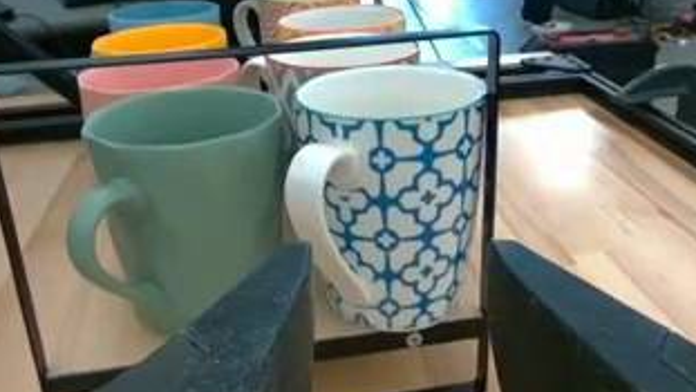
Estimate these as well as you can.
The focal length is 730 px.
Quick one: depth of the blue-patterned mug seen at (399, 193)?

Around 30.5 cm.

Need depth of the surface at (63, 54) from the camera.

Depth: 91.2 cm.

whats closer to the camera the surface at (41, 122) or the surface at (77, 213)

I'd say the surface at (77, 213).

The surface at (77, 213) is how far from the blue-patterned mug seen at (399, 193)?

I get 12.9 cm.

